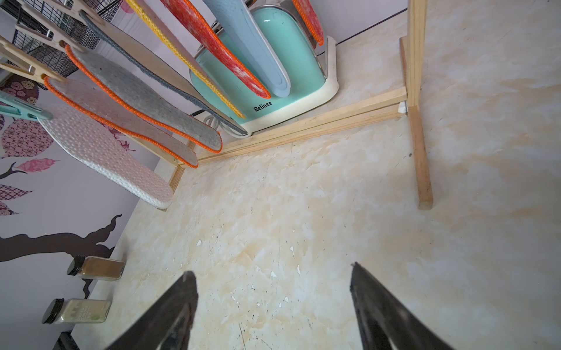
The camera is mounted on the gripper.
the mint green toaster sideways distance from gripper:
0.071 m right
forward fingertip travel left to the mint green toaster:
0.319 m
